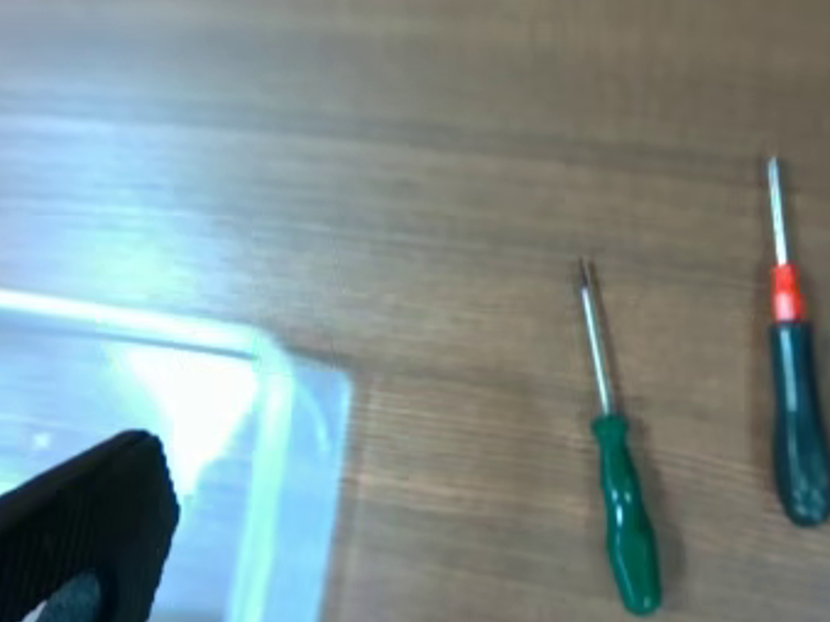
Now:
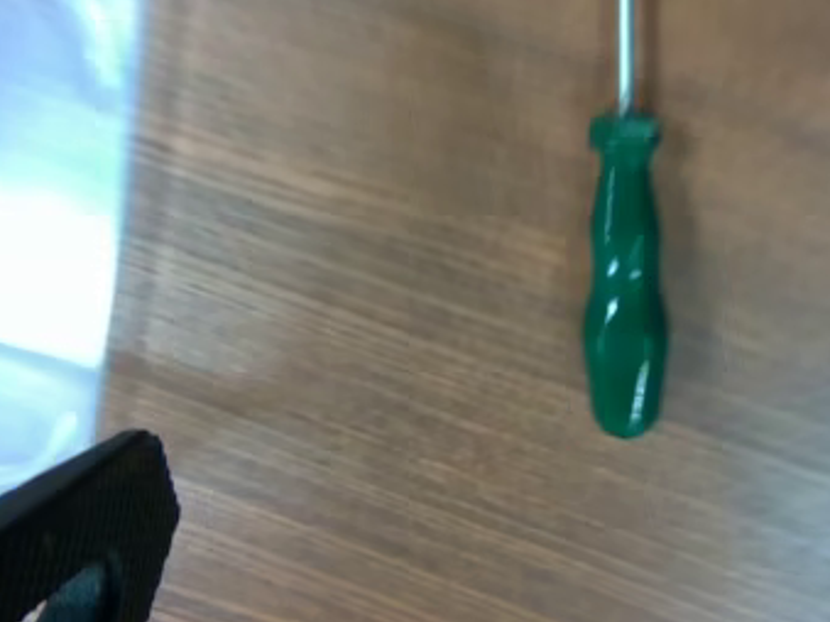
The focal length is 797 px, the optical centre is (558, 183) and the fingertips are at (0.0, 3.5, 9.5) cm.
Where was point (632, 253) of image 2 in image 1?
[625, 486]
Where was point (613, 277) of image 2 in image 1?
[616, 501]
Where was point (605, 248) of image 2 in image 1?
[609, 487]
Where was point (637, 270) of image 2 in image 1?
[629, 496]
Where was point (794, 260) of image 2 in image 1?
[718, 488]
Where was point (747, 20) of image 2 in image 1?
[661, 359]
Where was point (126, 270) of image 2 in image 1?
[330, 568]
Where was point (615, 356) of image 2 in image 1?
[627, 556]
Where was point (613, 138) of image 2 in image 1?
[603, 429]
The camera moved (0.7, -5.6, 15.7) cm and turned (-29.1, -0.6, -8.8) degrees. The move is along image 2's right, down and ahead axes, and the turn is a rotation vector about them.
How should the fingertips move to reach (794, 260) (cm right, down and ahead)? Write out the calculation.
In image 1: (718, 488)
Lens distortion: small
Corrected for the turn = (718, 488) rotated by (29.1, 0.6, 8.8) degrees = (701, 91)
Parallax in y = 91 - 260 = -169 px
Pixels from centre = 91 - 183 = -92 px
Depth = (focal length * move down - pixels from centre * move ahead) / parallax = (797 * (-5.6) - (-92) * 15.7) / (-169) = (-4463.2 - (-1444.4)) / (-169) = -3018.8 / (-169) = 17.9 cm
Right of the camera = (x - centre x) * depth / focal length = (794 - 558) * 17.9 / 797 = 5.3 cm
Down from the camera = (y - centre y) * depth / focal length = (260 - 183) * 17.9 / 797 = 1.7 cm
From the fingertips = (right, down, depth) - fingertips = (5.3, 1.7, 17.9) - (0.0, 3.5, 9.5) = (5.3, -1.8, 8.4) cm
Between the fingers? no
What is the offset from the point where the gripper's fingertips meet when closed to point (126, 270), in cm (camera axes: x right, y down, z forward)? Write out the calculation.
In image 1: (330, 568)
Lens distortion: small
Corrected for the turn = (330, 568) rotated by (29.1, 0.6, 8.8) degrees = (338, 104)
Parallax in x = 338 - 126 = 212 px
Pixels from centre = 338 - 558 = -220 px
Depth = (focal length * move right - pixels from centre * move ahead) / parallax = (797 * 0.7 - (-220) * 15.7) / 212 = (557.9 - (-3454)) / 212 = 4011.9 / 212 = 18.9 cm
Right of the camera = (x - centre x) * depth / focal length = (126 - 558) * 18.9 / 797 = -10.2 cm
Down from the camera = (y - centre y) * depth / focal length = (270 - 183) * 18.9 / 797 = 2.1 cm
From the fingertips = (right, down, depth) - fingertips = (-10.2, 2.1, 18.9) - (0.0, 3.5, 9.5) = (-10.2, -1.4, 9.4) cm
Between the fingers? no
